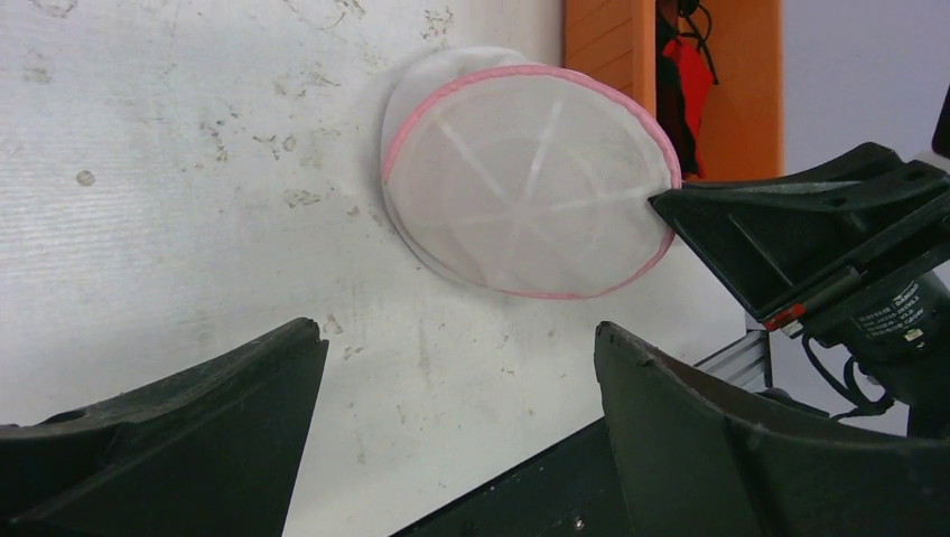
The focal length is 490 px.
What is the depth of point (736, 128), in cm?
54.6
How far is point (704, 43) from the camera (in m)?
0.55
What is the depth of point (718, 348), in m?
0.65
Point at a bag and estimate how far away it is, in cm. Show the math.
Location: (527, 185)
Edges: (509, 293), (547, 64)
Apparent size = sqrt((547 - 509)**2 + (293 - 64)**2) = 232 px
Real size ~ 14.0 cm
Distance from the camera = focal length * real size / apparent size = 490 * 14.0 / 232 = 29.6 cm
